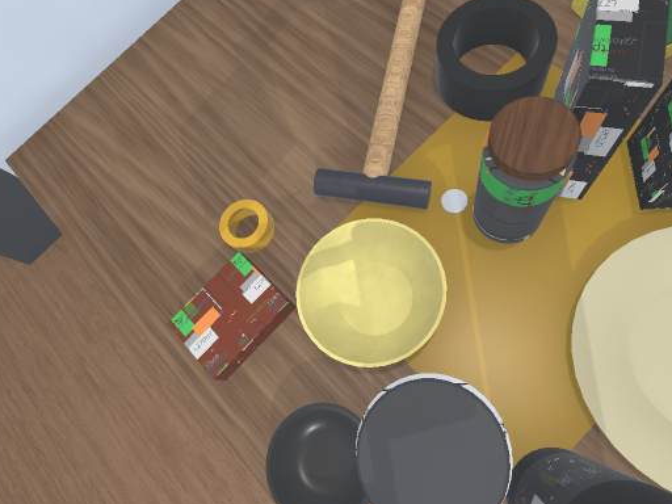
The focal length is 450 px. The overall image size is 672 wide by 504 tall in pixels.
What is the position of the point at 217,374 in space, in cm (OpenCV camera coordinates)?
(-10.4, 10.8, 40.0)

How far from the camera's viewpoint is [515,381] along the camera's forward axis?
1.202 ft

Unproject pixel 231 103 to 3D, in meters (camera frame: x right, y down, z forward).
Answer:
(-0.117, -0.168, 0.520)

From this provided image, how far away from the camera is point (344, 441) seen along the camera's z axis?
0.379m

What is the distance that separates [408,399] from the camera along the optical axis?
25.0 centimetres

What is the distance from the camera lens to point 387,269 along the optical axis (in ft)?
1.363

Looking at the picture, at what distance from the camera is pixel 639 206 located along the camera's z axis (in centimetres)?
38.4

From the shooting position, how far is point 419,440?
0.795ft

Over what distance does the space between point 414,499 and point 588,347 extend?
20.5 cm

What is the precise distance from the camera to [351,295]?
1.365 ft

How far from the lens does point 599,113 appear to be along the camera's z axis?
0.942 feet

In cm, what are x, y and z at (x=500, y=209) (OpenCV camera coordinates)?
(12.4, -3.2, 33.6)

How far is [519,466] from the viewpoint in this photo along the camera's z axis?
33.5 cm

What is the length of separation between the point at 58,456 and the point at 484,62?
1.556 m

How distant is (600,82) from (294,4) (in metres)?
0.399
